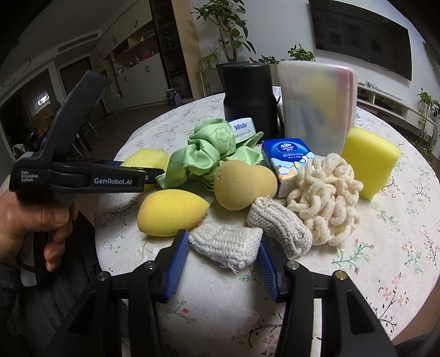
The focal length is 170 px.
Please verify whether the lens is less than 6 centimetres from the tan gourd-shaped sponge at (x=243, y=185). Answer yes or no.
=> No
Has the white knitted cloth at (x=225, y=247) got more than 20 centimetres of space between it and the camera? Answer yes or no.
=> No
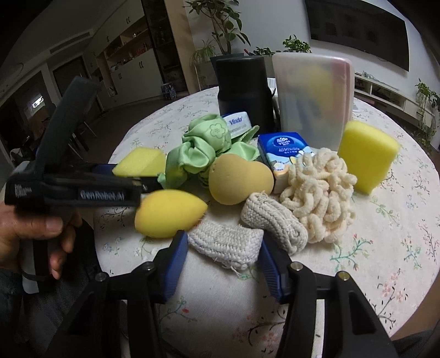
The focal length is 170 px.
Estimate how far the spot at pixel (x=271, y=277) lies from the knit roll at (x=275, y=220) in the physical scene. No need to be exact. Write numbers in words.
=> Four centimetres
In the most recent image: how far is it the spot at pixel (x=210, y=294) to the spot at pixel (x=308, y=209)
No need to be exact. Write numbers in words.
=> Eight centimetres
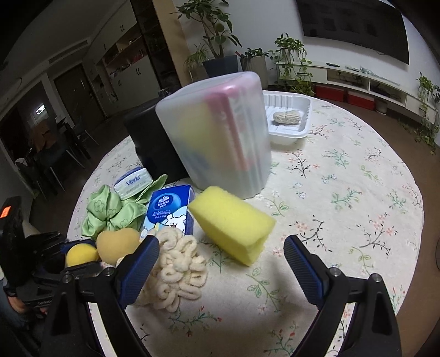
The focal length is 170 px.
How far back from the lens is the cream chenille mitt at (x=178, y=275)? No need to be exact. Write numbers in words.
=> Twelve centimetres
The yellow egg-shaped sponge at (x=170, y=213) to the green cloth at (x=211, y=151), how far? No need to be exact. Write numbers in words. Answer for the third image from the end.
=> Six centimetres
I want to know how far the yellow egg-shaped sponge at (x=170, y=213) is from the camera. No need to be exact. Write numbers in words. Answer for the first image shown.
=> Twelve centimetres
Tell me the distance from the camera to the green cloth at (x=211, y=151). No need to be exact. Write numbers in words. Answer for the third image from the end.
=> Thirteen centimetres
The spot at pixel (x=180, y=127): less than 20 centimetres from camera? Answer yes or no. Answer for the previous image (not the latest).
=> No
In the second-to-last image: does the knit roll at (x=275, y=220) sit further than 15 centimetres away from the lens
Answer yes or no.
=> No
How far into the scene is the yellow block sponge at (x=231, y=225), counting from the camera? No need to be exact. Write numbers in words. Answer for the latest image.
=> Ten centimetres
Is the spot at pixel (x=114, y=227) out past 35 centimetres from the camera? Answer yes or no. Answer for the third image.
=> No
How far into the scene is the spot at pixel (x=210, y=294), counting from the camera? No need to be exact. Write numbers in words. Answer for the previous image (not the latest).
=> Ten centimetres
